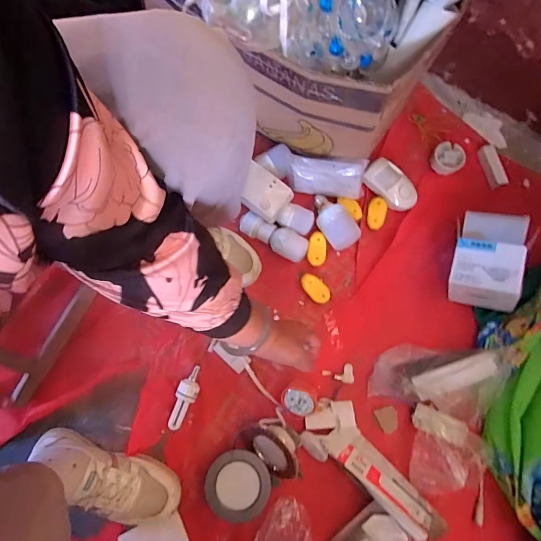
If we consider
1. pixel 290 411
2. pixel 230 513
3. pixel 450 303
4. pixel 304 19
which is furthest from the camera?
pixel 450 303

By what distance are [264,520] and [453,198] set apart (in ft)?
2.138

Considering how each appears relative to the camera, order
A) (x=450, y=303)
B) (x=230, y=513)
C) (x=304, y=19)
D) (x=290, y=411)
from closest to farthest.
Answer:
(x=304, y=19) → (x=230, y=513) → (x=290, y=411) → (x=450, y=303)

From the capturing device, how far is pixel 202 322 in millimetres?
397

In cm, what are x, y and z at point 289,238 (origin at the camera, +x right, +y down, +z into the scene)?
(3.3, -5.6, 66.7)

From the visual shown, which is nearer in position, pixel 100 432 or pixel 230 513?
pixel 230 513

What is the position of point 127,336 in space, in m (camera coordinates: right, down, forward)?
(-0.252, 0.117, 0.666)

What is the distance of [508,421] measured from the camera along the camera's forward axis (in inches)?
24.05

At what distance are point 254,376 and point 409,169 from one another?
1.599 ft

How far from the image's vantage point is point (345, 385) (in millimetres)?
659

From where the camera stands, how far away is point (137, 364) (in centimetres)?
65.7

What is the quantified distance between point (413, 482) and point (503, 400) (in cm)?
19.4

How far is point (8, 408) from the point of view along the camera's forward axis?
2.025 ft

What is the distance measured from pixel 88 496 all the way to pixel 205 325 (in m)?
0.357

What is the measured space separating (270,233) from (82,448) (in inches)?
17.66

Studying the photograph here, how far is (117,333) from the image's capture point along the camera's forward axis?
668 millimetres

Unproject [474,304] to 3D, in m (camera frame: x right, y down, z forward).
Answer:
(0.353, 0.059, 0.667)

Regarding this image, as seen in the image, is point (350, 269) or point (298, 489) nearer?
point (298, 489)

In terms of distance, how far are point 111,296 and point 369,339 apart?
47.1 centimetres

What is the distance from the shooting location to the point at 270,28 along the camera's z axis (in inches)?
17.98

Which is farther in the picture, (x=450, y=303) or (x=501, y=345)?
(x=450, y=303)

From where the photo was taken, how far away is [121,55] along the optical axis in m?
0.269

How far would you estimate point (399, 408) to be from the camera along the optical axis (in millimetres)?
650
